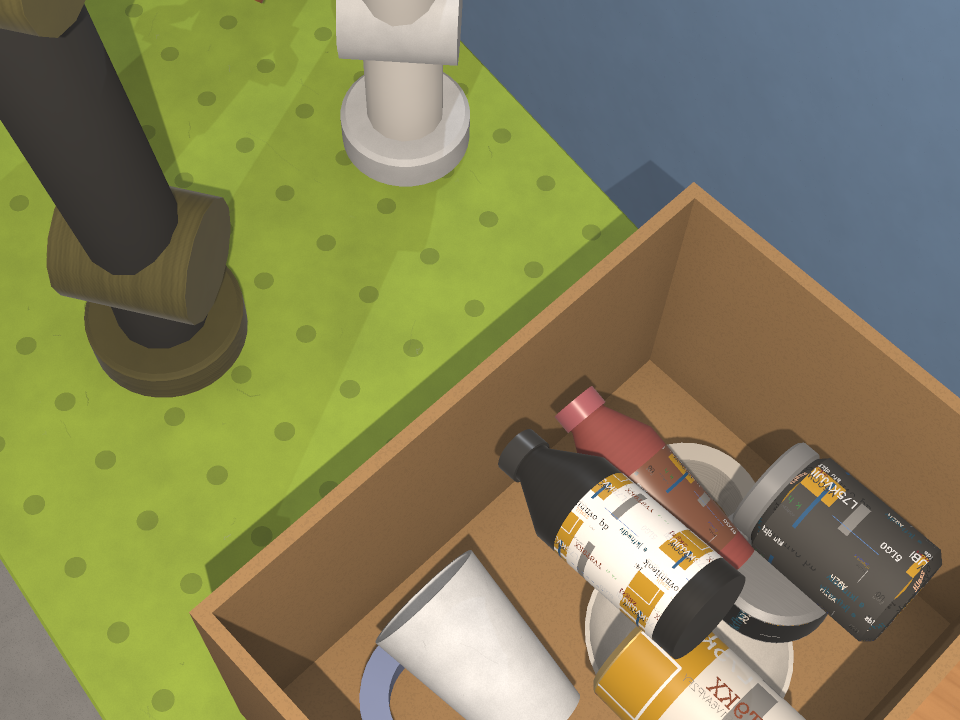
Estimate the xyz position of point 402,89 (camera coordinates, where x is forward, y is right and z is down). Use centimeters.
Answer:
(107.1, -5.8, -20.2)

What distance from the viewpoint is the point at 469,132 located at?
3.816 feet

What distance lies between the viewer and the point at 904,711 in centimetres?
74.3

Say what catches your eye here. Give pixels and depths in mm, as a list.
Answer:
- bottle [624, 543]: 786 mm

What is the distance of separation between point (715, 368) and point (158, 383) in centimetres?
39.9

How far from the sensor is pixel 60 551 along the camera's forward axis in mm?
1004

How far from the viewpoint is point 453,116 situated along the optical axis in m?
1.141

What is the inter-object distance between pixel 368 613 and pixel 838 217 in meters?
0.694

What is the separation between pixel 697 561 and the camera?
777mm

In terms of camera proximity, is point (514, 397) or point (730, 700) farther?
point (514, 397)

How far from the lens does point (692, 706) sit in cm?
80.2

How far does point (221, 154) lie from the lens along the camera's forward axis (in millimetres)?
1162

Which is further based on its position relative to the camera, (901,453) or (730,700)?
(901,453)

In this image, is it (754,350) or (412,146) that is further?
(412,146)

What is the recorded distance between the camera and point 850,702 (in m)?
0.963

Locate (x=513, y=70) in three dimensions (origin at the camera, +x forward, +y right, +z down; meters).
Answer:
(1.854, 0.043, -0.374)

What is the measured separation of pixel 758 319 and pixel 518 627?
24.9 centimetres

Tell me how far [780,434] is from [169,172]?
0.524 m
